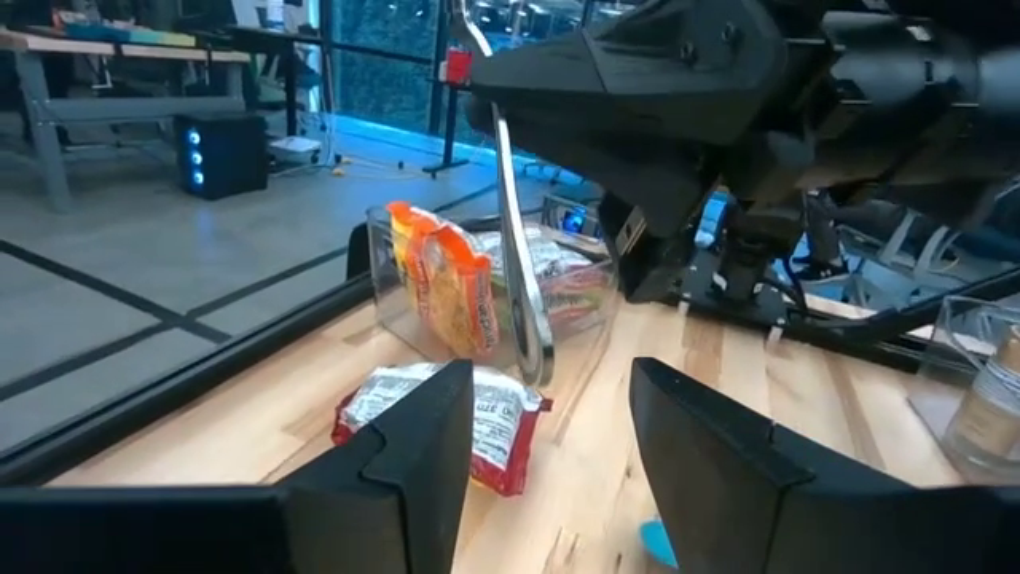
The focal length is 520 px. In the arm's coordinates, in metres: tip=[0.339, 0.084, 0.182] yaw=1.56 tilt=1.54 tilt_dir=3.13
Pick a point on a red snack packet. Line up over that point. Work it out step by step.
Red snack packet: pixel (498, 428)
Where the gripper would land: (560, 382)
Error right in the picture: about -0.002 m
Error up in the picture: about 0.159 m (measured in the arm's xy plane; from this camera angle, the point appears below the landing spot)
Picture right, in the arm's axes = (cos(yaw), sin(yaw)) = (cos(1.56), sin(1.56)) = (0.011, 1.000)
Picture up, in the arm's axes = (-sin(yaw), cos(yaw)) = (-1.000, 0.011)
Move = error right * picture right + error up * picture up = -0.002 * (0.011, 1.000) + 0.159 * (-1.000, 0.011) = (-0.159, 0.000) m
Goal = tip + move = (0.339, 0.084) + (-0.159, 0.000) = (0.180, 0.084) m
Length of the move = sqrt((-0.159)^2 + 0.000^2) = 0.159 m
Already lined up (within 0.02 m)? 0.159 >= 0.02, so no
